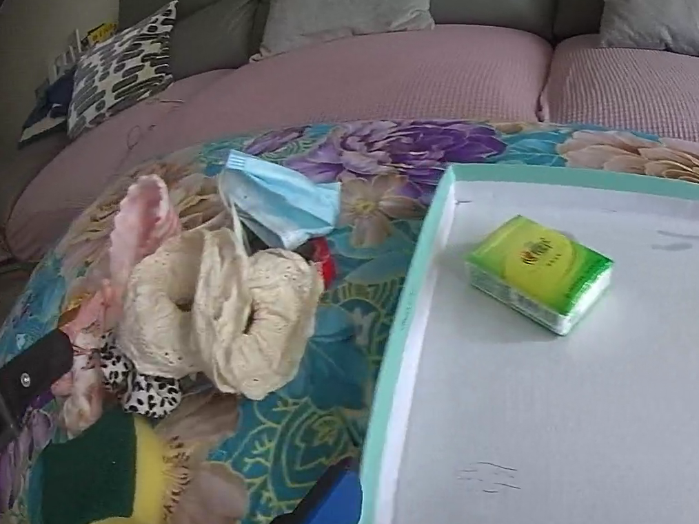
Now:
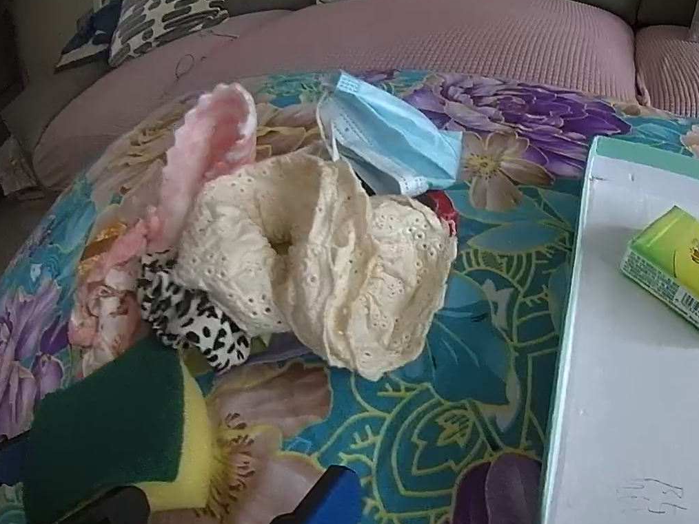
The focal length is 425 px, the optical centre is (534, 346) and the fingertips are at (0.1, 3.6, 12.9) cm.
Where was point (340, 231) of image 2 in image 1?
[226, 287]
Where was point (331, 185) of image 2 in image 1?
[210, 256]
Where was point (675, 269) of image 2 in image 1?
[505, 272]
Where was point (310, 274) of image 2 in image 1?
[199, 327]
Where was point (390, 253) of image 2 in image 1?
[270, 297]
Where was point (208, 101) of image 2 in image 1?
[136, 190]
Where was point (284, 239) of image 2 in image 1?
[188, 300]
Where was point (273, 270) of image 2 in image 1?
[180, 327]
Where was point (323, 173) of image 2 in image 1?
[204, 247]
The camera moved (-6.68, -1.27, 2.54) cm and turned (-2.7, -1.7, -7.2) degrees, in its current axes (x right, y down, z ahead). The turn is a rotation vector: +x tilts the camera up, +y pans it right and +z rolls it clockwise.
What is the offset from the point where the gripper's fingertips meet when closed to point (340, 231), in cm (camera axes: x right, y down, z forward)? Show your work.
In image 1: (226, 287)
Lens distortion: too large to triangulate
Depth ≈ 13.6 cm
Right of the camera ≈ -6.9 cm
Down from the camera ≈ -4.1 cm
From the fingertips = (right, down, depth) - fingertips = (-6.9, -4.1, 13.6) - (0.1, 3.6, 12.9) = (-7.0, -7.7, 0.7) cm
Between the fingers? no
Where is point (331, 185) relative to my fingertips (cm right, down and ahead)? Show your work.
In image 1: (210, 256)
Lens distortion: too large to triangulate
Depth ≈ 13.5 cm
Right of the camera ≈ -7.4 cm
Down from the camera ≈ -5.9 cm
From the fingertips = (right, down, depth) - fingertips = (-7.4, -5.9, 13.5) - (0.1, 3.6, 12.9) = (-7.5, -9.5, 0.6) cm
Between the fingers? no
